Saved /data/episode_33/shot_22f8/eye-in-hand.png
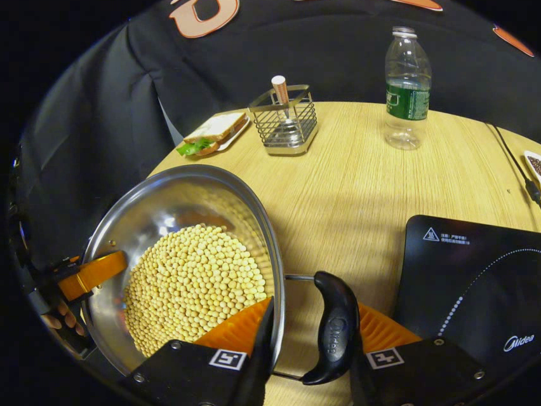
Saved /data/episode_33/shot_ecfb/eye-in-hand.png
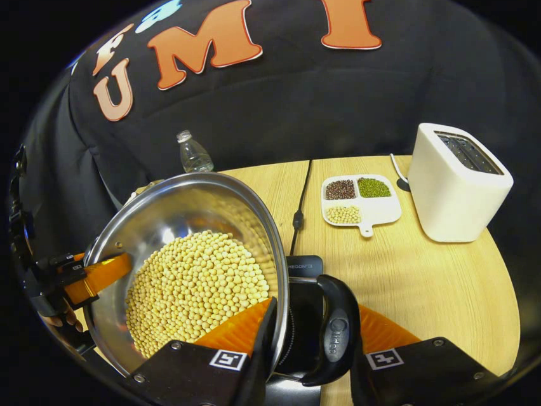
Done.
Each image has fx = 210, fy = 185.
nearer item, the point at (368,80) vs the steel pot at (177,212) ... The steel pot at (177,212)
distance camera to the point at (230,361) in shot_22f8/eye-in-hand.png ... 59 mm
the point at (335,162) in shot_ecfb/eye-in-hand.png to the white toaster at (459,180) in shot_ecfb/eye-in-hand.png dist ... 323 mm
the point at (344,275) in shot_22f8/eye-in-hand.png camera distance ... 177 mm
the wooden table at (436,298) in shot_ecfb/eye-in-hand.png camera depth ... 189 mm
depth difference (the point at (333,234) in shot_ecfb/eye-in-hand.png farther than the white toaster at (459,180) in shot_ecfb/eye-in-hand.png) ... 141 mm
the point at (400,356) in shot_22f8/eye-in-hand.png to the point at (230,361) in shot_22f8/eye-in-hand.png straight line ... 68 mm
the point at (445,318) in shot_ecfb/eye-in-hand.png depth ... 163 mm
